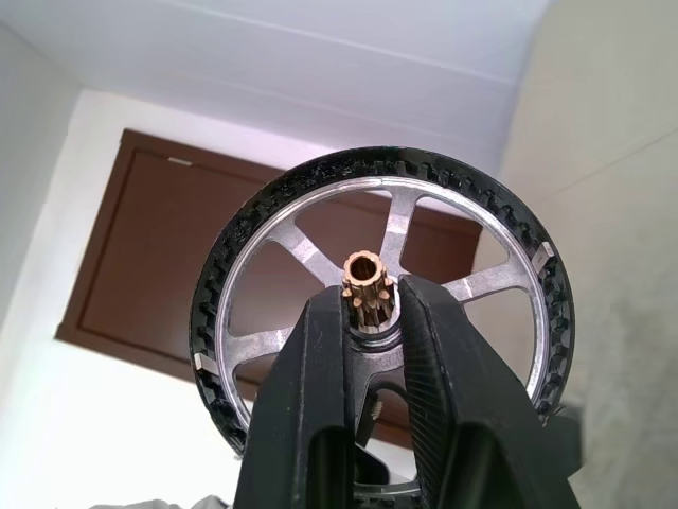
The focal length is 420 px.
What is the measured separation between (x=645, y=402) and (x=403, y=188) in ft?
0.812

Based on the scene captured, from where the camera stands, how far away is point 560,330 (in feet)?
0.355

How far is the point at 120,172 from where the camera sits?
127.2 cm

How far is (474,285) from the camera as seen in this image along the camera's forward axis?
109 millimetres

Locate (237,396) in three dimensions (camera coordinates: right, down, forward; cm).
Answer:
(-2.5, 3.7, 10.9)

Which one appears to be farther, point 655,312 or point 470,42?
point 470,42

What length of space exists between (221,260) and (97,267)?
1.335 metres

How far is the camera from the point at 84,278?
4.097ft

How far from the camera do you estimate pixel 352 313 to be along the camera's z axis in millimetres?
95

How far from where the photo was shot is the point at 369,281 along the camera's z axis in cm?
9.1

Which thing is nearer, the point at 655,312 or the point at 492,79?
the point at 655,312

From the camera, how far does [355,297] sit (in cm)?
9.2

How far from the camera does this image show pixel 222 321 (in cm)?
11.1

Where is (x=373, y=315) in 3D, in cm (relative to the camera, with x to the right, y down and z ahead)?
(0.9, 1.4, 9.5)

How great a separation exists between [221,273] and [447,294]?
2.40 inches

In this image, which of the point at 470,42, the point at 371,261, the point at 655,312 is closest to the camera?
the point at 371,261

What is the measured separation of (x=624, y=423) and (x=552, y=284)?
9.18 inches

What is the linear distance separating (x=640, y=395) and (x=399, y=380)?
24.8 centimetres

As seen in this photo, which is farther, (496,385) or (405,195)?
(405,195)

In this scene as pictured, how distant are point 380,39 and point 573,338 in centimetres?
87.9

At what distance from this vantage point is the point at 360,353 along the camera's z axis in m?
0.098

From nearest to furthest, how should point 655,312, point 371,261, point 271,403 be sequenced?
point 271,403 → point 371,261 → point 655,312

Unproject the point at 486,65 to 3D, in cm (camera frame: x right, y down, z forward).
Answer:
(31.4, -39.2, 85.8)
